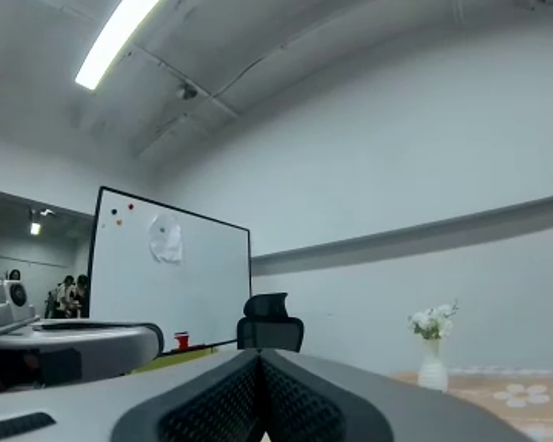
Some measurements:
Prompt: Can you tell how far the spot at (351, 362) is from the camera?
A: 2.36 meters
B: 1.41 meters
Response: B

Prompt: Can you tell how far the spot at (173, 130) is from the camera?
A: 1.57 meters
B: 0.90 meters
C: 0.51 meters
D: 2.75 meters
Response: D

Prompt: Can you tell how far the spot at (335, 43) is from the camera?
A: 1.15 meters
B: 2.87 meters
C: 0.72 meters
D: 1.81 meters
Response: D

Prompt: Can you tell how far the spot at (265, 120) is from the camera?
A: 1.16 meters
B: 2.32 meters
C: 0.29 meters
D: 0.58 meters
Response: B

